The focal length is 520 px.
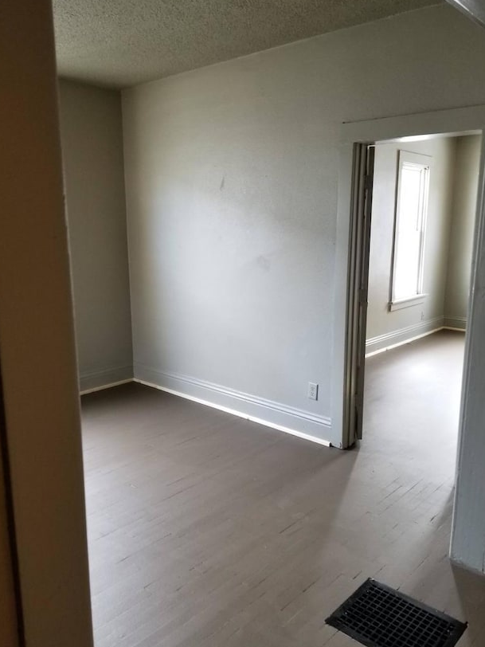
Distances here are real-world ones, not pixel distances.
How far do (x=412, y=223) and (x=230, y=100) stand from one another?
3.41 m

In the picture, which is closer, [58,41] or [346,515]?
[346,515]

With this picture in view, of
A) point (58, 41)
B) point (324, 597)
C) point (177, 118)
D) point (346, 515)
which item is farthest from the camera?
point (177, 118)

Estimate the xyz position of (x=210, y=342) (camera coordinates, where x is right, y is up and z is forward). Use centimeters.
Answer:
(-26, -15, 421)

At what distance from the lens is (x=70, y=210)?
4255 millimetres

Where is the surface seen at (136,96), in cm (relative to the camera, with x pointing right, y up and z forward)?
(-89, 190, 436)

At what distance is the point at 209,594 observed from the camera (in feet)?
6.86

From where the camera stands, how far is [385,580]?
2178 millimetres

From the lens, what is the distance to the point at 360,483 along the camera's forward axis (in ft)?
9.77

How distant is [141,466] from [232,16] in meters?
2.64

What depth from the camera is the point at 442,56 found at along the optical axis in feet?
8.87

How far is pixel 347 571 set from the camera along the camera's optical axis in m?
2.23

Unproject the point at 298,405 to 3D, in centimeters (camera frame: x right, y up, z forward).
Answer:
(39, -58, 365)

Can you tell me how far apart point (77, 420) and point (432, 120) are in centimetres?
263

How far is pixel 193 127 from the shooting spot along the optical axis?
3.97m

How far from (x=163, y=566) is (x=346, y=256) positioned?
201cm

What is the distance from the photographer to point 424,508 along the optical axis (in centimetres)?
272

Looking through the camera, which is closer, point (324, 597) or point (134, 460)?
point (324, 597)

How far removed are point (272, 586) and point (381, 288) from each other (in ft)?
13.8

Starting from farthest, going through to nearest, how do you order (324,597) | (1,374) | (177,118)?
(177,118)
(324,597)
(1,374)

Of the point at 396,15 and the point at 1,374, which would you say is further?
the point at 396,15

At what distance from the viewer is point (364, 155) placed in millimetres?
3143

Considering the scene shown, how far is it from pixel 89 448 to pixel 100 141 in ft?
8.40
